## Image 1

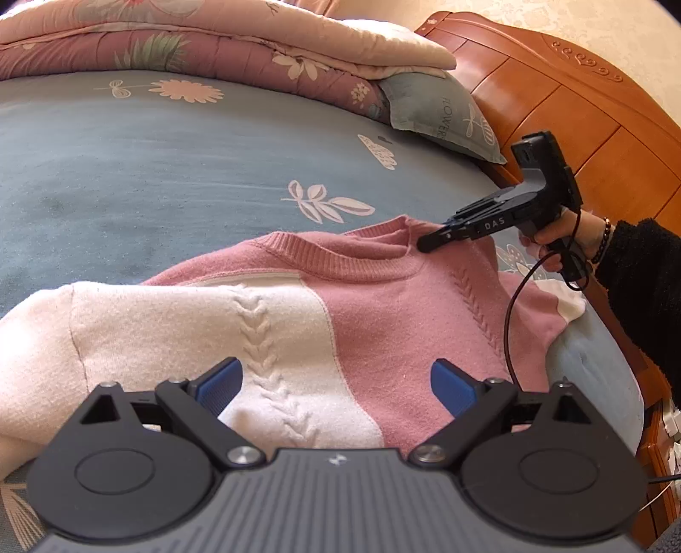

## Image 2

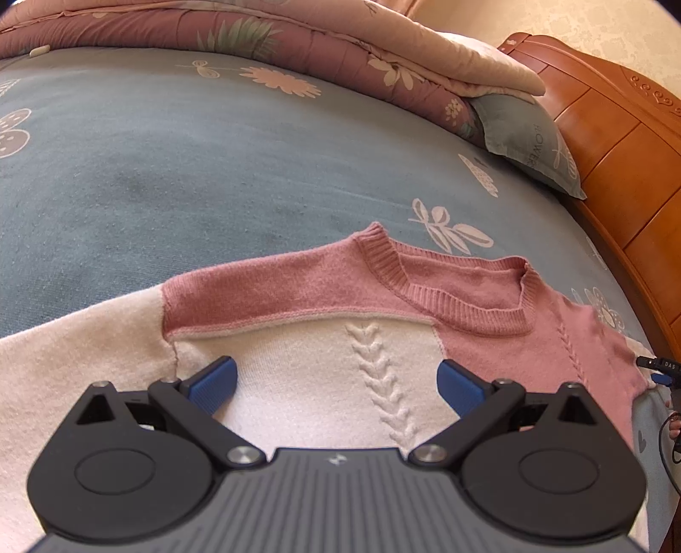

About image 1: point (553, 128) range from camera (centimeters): 72.4
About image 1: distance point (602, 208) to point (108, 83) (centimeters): 119.0
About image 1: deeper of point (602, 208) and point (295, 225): point (602, 208)
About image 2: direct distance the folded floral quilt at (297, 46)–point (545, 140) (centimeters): 65.3
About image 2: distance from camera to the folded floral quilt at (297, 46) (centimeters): 51.3
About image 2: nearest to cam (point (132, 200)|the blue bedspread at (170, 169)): point (132, 200)
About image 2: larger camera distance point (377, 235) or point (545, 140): point (545, 140)
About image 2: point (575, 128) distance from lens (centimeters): 76.1
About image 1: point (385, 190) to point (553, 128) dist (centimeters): 73.8
